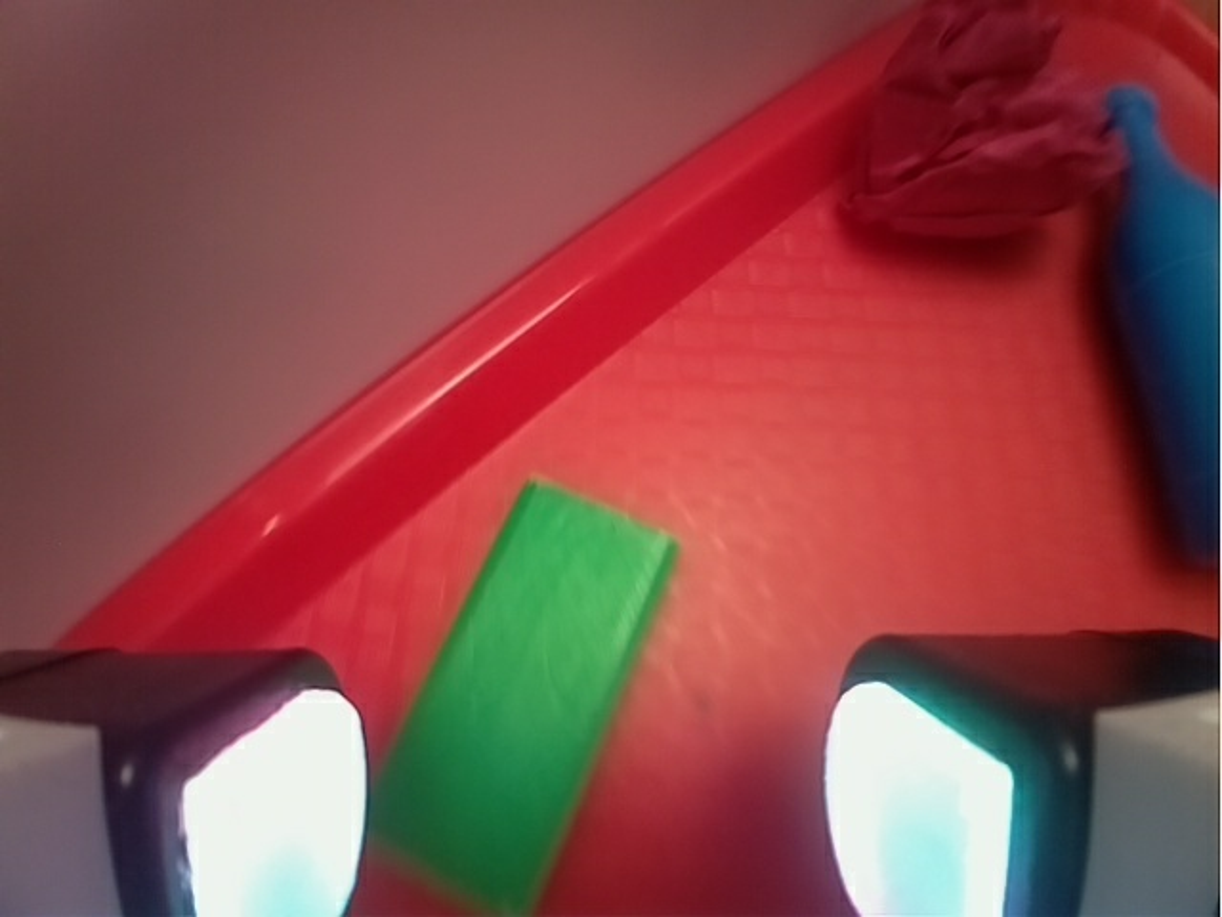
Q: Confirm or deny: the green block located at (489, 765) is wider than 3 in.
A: No.
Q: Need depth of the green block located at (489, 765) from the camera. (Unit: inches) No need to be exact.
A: 4 in.
